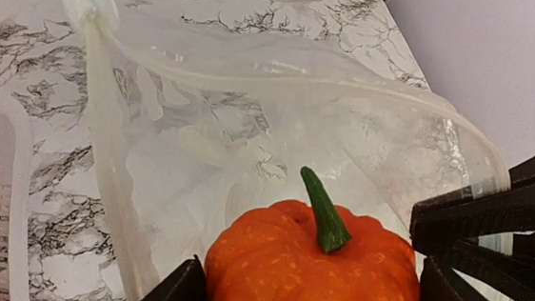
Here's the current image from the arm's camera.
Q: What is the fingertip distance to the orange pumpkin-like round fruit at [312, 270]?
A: It measures 19 millimeters.
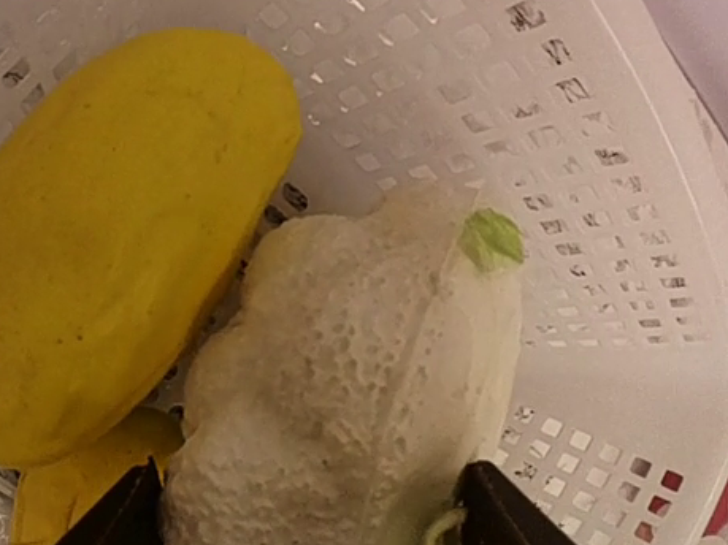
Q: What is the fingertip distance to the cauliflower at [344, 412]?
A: It measures 29 millimeters.
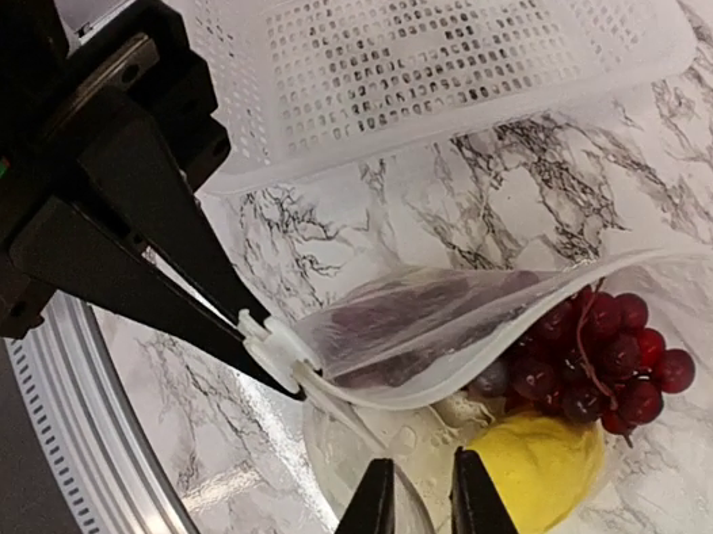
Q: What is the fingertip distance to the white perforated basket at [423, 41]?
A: It measures 365 millimeters.
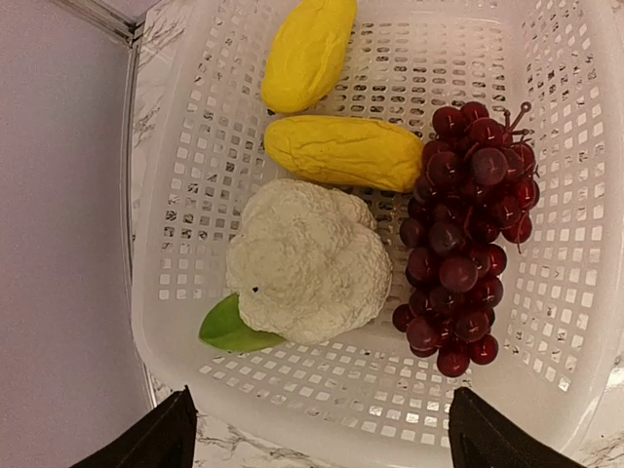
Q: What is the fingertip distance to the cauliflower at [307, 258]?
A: It measures 97 millimeters.
